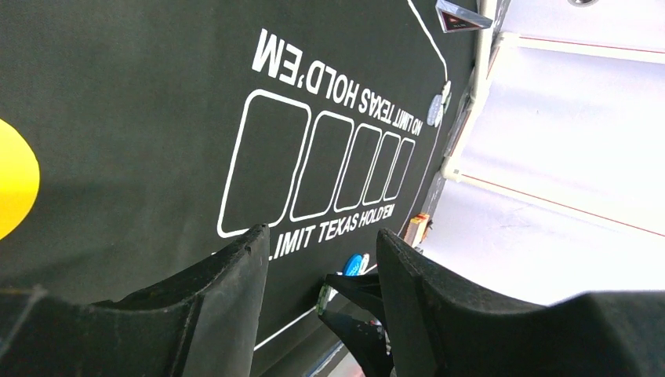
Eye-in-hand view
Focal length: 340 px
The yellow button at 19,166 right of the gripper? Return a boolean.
false
